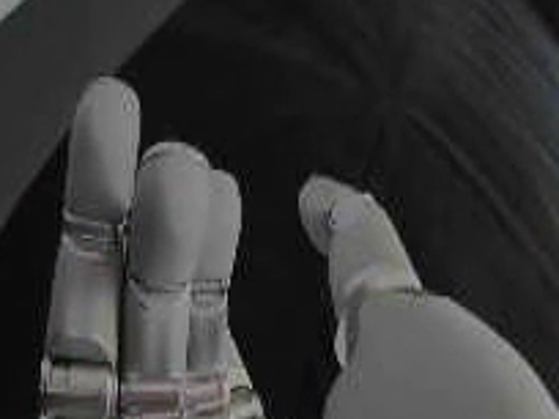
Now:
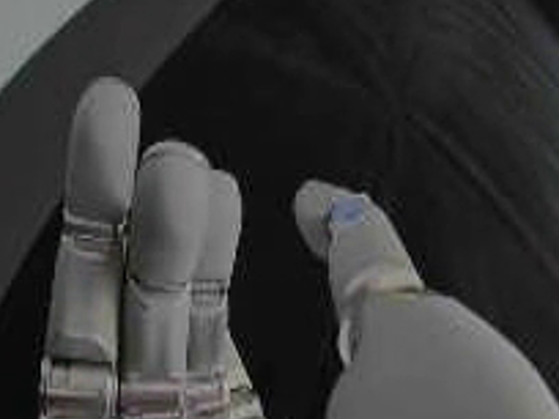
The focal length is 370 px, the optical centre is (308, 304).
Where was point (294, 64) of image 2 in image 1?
[285, 53]
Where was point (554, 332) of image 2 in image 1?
[546, 332]
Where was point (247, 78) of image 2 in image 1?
[237, 66]
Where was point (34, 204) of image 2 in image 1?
[10, 179]
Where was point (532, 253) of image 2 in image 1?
[525, 251]
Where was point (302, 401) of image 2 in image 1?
[289, 397]
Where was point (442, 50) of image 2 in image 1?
[437, 45]
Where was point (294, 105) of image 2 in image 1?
[285, 95]
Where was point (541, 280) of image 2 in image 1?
[533, 279]
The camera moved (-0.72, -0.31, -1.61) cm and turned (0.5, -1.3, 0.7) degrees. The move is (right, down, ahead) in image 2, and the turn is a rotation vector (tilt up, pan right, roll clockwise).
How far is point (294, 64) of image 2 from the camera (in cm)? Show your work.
Same point in image 1: (285, 53)
Lens distortion: too large to triangulate
Depth by eye ≈ 78.5 cm
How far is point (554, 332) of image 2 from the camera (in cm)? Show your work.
Same point in image 1: (546, 332)
Lens distortion: too large to triangulate
Depth by eye ≈ 112.8 cm
